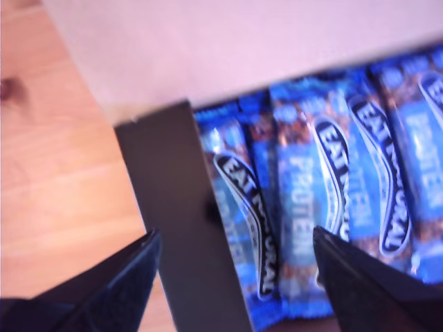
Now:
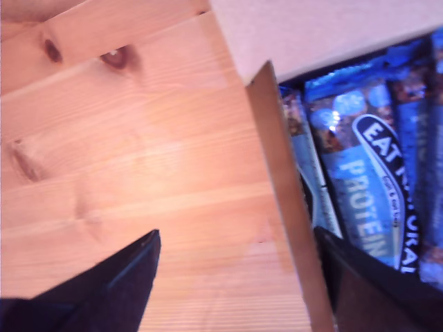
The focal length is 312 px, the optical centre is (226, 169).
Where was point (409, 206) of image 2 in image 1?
[265, 229]
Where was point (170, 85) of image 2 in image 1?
[58, 118]
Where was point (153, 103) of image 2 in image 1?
[39, 135]
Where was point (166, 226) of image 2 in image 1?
[54, 264]
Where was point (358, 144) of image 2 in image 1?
[219, 176]
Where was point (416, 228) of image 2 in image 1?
[272, 248]
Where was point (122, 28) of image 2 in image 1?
[8, 60]
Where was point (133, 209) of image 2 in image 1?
[17, 248]
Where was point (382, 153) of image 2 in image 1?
[239, 184]
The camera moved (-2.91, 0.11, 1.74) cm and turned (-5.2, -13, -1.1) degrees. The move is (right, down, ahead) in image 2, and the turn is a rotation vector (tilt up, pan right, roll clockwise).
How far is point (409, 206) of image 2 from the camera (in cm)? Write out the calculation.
Same point in image 1: (265, 229)
Lens distortion: small
Without the rotation = (265, 229) rotated by (5.2, 13, 1.1) degrees = (338, 204)
Disparity in x = 338 - 409 = -71 px
Pixels from centre = 338 - 226 = 112 px
Depth = (focal length · move right - pixels from centre · move ahead) / disparity = (312 · (-2.91) - 112 · 1.74) / (-71) = (-907.92 - 194.88) / (-71) = -1102.8 / (-71) = 15.5 cm
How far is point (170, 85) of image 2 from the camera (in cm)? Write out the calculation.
Same point in image 1: (58, 118)
Lens distortion: small
Without the rotation = (58, 118) rotated by (5.2, 13, 1.1) degrees = (140, 92)
Disparity in x = 140 - 170 = -30 px
Pixels from centre = 140 - 226 = -86 px
Depth = (focal length · move right - pixels from centre · move ahead) / disparity = (312 · (-2.91) - (-86) · 1.74) / (-30) = (-907.92 - (-149.64)) / (-30) = -758.28 / (-30) = 25.3 cm
